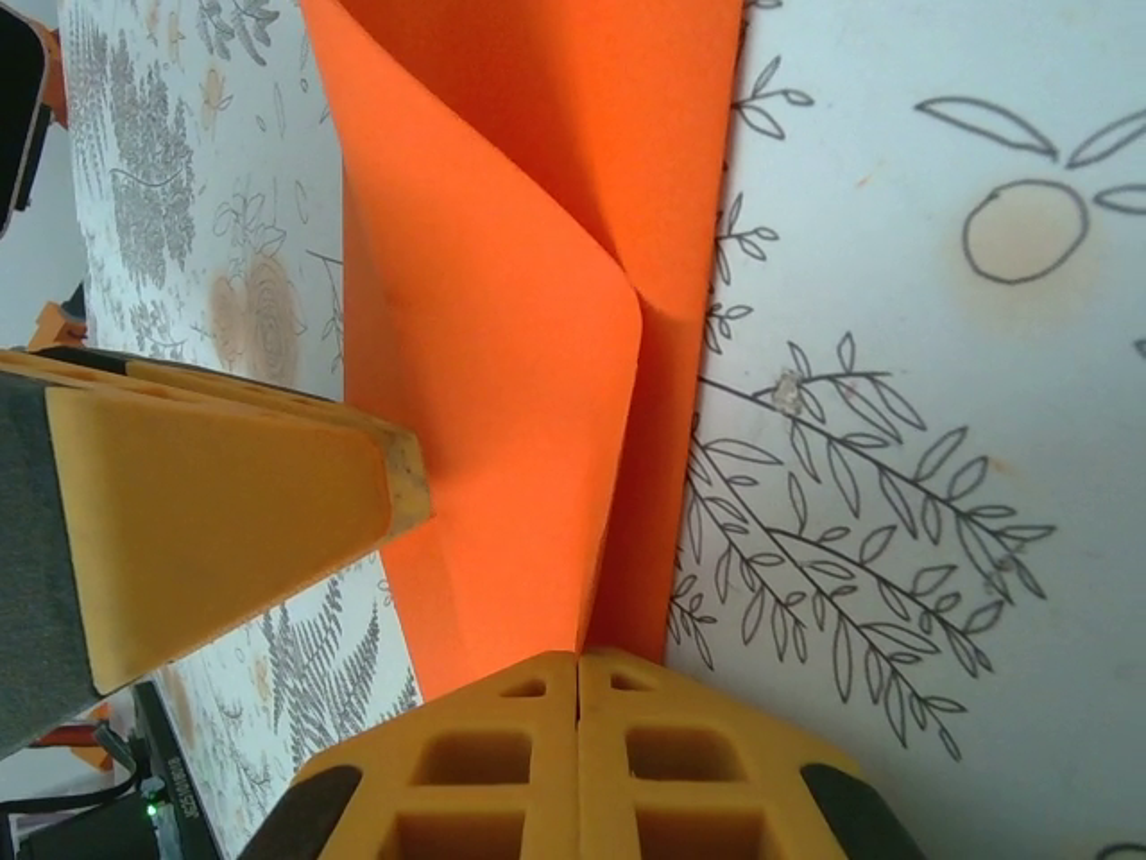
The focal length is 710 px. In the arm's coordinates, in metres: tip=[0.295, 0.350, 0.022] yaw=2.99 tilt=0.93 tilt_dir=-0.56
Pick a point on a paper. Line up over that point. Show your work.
Paper: at (534, 144)
Going straight down, the gripper lands at: (616, 671)
Gap right in the picture: about -0.011 m
Gap up in the picture: about 0.072 m
Picture right, in the arm's axes = (cos(yaw), sin(yaw)) = (cos(2.99), sin(2.99)) = (-0.989, 0.151)
Picture up, in the arm's axes = (-sin(yaw), cos(yaw)) = (-0.151, -0.989)
Move = gap right * picture right + gap up * picture up = -0.011 * (-0.989, 0.151) + 0.072 * (-0.151, -0.989) = (0.000, -0.073) m
Target = tip + move = (0.295, 0.350) + (0.000, -0.073) = (0.295, 0.277) m
Length of the move = sqrt(0.000^2 + (-0.073)^2) = 0.073 m
Lined up to begin with (within 0.02 m)? 0.073 >= 0.02, so no
